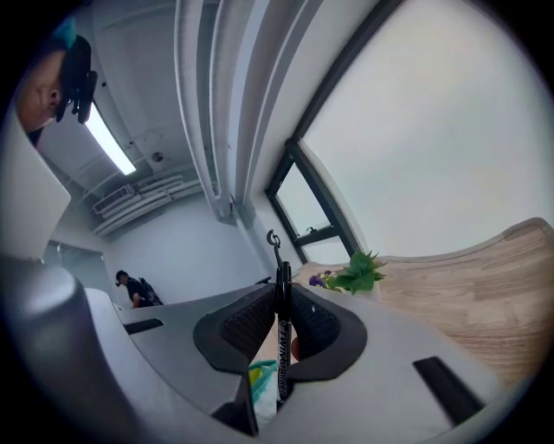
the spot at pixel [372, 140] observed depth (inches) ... 23.9
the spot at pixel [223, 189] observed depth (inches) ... 66.6
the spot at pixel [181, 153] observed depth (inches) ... 77.1
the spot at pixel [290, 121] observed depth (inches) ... 34.9
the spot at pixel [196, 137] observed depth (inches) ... 31.3
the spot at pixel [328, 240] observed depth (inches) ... 49.8
